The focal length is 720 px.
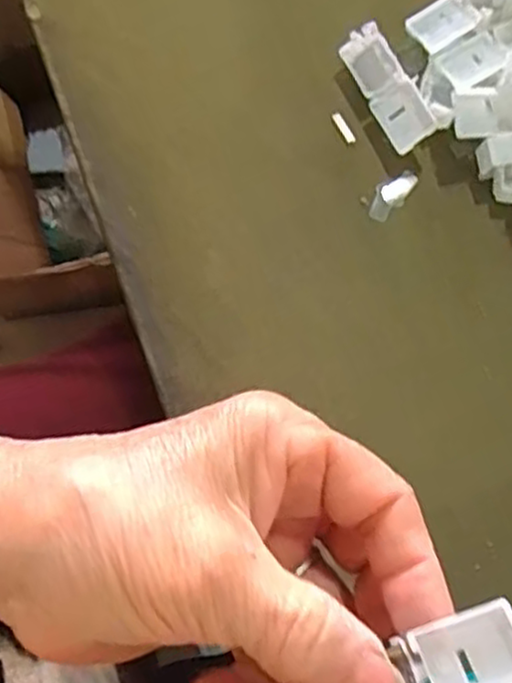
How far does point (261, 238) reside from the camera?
0.972 feet

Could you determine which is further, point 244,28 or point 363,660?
point 244,28

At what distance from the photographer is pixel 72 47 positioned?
12.87 inches

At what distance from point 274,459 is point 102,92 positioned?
20.3cm

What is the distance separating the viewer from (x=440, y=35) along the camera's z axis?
1.013 ft

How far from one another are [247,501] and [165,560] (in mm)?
28

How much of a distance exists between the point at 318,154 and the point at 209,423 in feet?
0.522

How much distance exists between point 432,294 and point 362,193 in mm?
52

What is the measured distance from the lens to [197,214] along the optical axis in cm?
29.7

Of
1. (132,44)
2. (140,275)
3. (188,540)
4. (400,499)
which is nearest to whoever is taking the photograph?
(188,540)

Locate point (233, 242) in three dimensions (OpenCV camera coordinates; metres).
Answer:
(-0.009, -0.040, 0.295)

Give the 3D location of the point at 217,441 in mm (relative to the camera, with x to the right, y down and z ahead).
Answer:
(-10, 26, 185)

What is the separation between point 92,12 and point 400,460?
240 mm

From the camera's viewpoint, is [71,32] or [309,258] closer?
[309,258]

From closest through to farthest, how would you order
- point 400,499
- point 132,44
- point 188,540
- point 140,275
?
point 188,540, point 400,499, point 140,275, point 132,44

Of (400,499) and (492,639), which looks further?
(400,499)

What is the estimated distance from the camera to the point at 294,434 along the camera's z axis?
18.8cm

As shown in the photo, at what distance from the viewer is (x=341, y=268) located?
0.974 ft

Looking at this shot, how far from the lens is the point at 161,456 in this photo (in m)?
0.183

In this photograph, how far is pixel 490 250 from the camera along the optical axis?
0.974 ft

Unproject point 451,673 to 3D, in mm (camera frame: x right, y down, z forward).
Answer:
(48, 81, 171)

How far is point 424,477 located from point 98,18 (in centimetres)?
24.7

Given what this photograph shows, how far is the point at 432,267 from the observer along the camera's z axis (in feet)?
0.971
